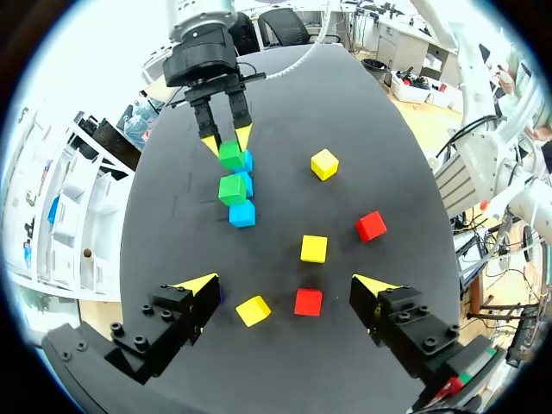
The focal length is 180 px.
What distance separates the surface at column 295, row 317 from the camera?
~8.5 inches.
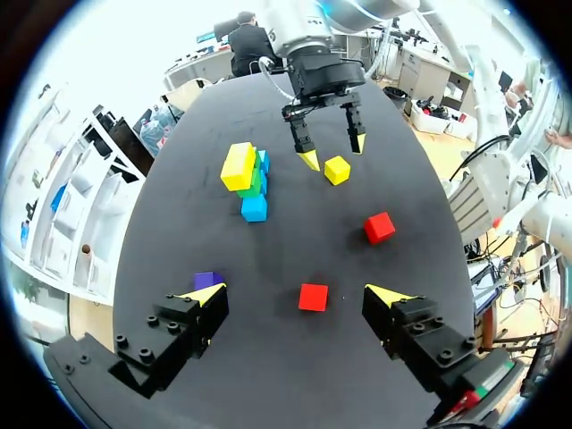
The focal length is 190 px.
What distance separates the surface at column 278, row 298 from the camera?
~9.0 inches.
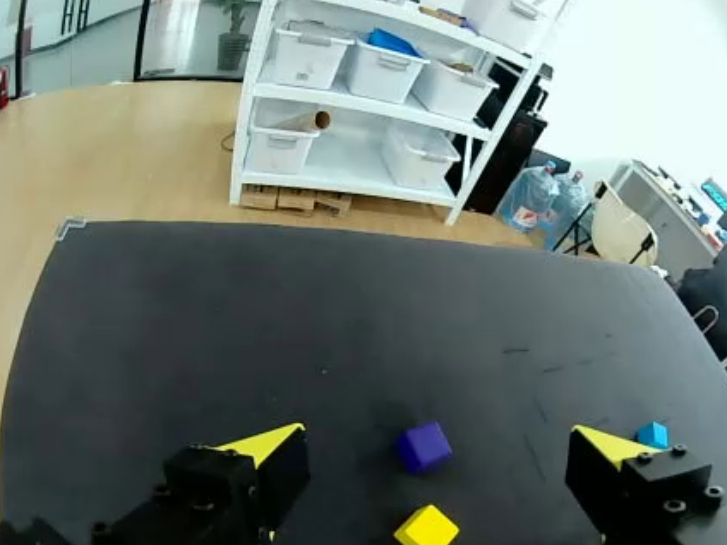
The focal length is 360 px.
What distance separates the surface at column 446, row 89 from the camera?
~54.3 inches.
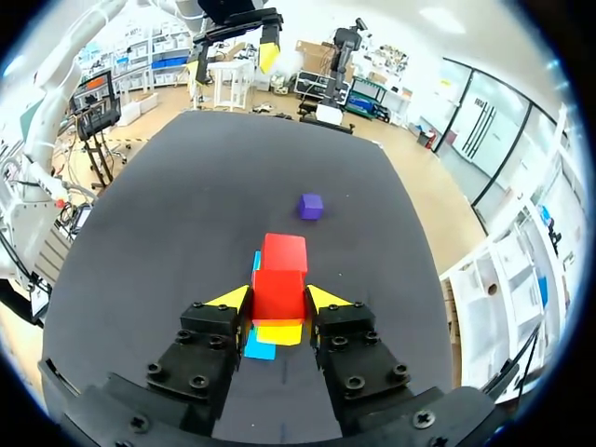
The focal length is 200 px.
What distance separates the surface at column 351, row 69 from the camera?
~103.9 inches.
